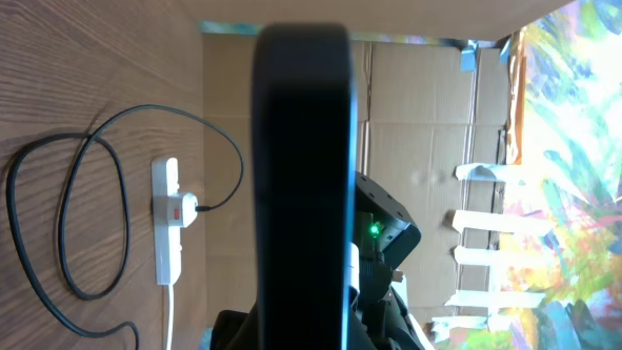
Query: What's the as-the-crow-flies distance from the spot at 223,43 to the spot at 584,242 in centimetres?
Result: Just about 123.1 cm.
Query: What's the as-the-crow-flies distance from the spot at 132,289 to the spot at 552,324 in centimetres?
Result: Just about 125.4 cm.
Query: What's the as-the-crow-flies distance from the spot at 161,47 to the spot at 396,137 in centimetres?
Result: Just about 63.6 cm.
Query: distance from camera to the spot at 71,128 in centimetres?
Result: That's 31.3 cm.
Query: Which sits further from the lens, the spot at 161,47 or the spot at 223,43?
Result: The spot at 223,43 sits farther back.
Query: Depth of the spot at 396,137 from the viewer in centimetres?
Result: 95.8 cm.
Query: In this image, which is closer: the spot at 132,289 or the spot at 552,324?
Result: The spot at 132,289 is closer to the camera.
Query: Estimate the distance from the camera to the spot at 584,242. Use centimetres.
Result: Its depth is about 107.0 cm.
